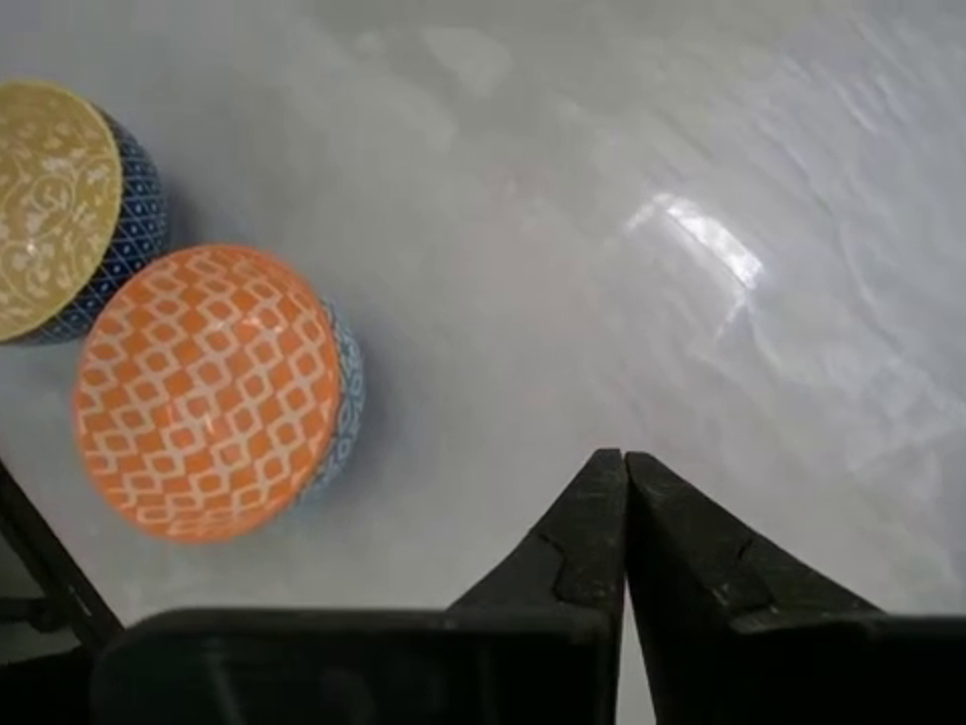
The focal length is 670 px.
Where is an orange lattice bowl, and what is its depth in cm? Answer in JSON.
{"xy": [208, 381], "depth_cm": 31.0}
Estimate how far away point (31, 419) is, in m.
0.341
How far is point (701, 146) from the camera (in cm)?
29.1
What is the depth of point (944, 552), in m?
0.257
